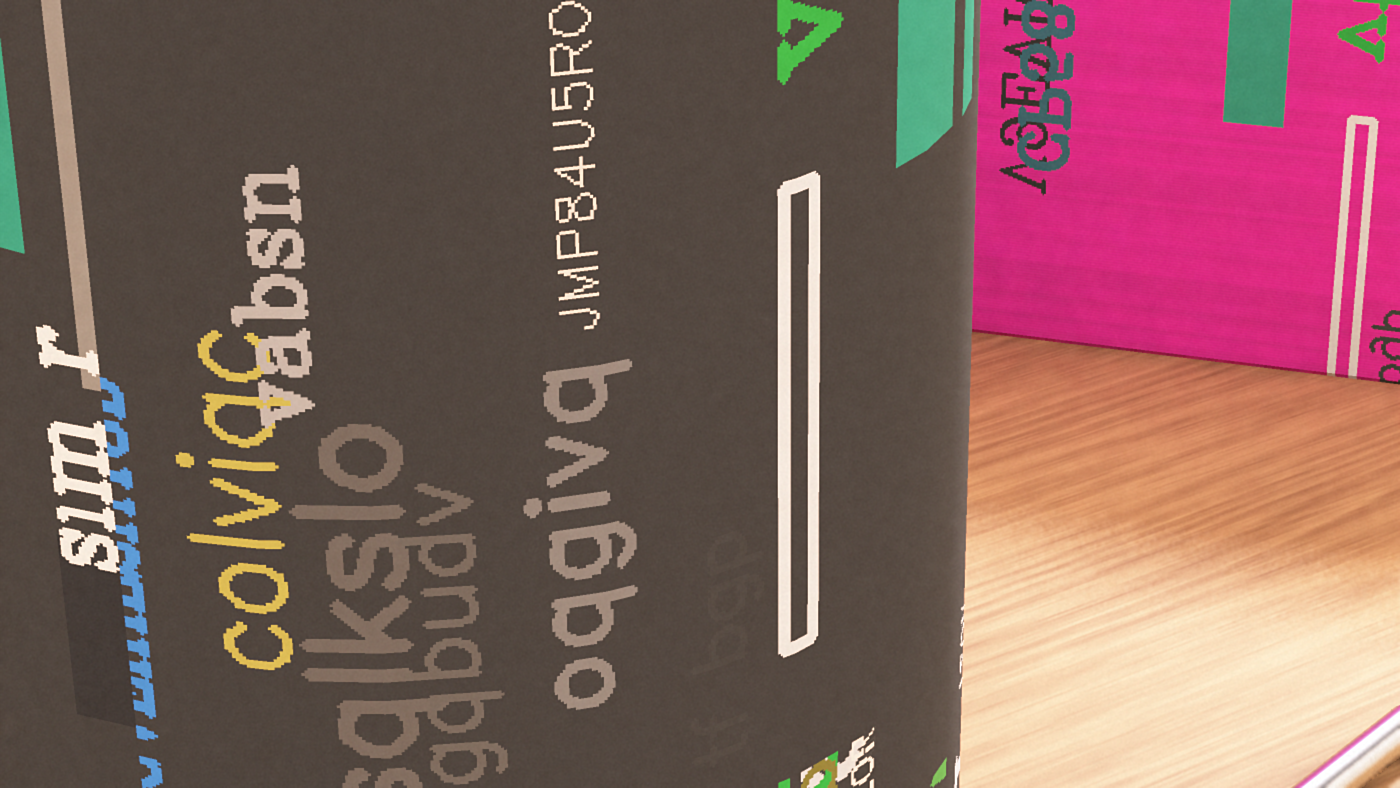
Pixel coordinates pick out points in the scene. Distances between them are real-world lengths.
Question: how far away is the spot at pixel (266,310) from the spot at pixel (288,25)
Answer: 1.9 cm

Question: Is it the spot at pixel (1020,611) or the spot at pixel (272,443) that's closer to the camera?
Answer: the spot at pixel (272,443)

Question: Estimate the distance between the camera and the spot at pixel (652,639).
Answer: 20.6 cm

Question: Tell me the distance from the viewpoint to the spot at pixel (342,760).
Answer: 20.5 cm

Question: is the spot at pixel (266,310) closer than 40 cm to the camera
Answer: yes

Question: Looking at this photo, what's the depth of the spot at pixel (347,641)?
Answer: 20.1 cm

Question: What depth would a depth sensor at the camera report for the spot at pixel (288,25)?
Answer: 18.3 cm

